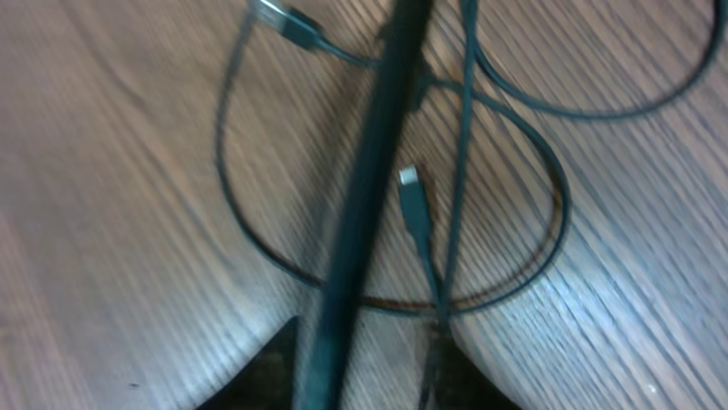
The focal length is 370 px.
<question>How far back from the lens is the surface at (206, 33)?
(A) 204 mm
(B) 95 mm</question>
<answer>A</answer>
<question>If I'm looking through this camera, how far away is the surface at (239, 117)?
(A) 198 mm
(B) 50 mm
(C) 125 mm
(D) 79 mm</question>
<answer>A</answer>
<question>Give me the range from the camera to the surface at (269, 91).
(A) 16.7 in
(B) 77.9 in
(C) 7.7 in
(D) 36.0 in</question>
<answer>C</answer>
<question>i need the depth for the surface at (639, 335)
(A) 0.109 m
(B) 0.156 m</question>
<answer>B</answer>
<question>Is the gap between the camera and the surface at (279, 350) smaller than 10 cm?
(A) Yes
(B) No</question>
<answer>A</answer>
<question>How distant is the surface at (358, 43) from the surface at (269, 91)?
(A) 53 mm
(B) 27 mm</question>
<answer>A</answer>
